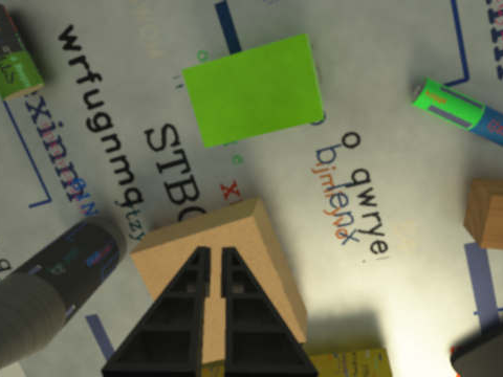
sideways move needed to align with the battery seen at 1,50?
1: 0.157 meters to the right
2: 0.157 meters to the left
2

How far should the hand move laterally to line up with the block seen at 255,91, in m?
0.019 meters to the right

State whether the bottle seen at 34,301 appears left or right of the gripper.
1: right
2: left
2

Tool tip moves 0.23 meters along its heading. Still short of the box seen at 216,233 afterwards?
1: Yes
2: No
2

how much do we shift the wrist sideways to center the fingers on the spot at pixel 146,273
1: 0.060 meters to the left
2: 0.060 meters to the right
1

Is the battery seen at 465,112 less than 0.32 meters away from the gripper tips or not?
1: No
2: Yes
2

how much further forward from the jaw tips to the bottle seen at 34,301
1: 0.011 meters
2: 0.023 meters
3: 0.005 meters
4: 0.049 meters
4

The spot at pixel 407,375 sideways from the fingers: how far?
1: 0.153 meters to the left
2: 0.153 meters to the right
2

